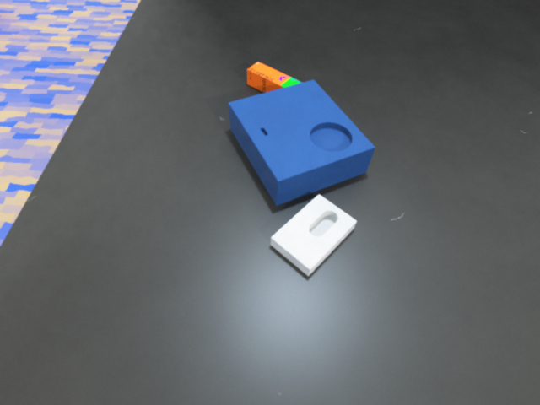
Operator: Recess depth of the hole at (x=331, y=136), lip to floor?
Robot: 0.7 centimetres
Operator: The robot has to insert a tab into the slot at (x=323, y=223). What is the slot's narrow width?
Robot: 1.5 centimetres
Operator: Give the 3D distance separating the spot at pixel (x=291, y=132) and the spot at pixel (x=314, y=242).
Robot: 11.6 centimetres
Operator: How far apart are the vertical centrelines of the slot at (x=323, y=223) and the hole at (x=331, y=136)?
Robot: 8.7 centimetres
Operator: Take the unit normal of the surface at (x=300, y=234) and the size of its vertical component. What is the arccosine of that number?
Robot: 0°
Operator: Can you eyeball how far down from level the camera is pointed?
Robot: 53°
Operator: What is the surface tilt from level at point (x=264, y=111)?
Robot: 0°
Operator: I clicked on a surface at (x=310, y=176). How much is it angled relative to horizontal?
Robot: 90°
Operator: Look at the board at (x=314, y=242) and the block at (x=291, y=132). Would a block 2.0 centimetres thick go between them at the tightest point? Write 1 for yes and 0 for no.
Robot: 0
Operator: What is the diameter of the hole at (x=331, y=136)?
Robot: 4.2 centimetres
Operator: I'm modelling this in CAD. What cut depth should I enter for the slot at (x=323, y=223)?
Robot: 1.1 centimetres
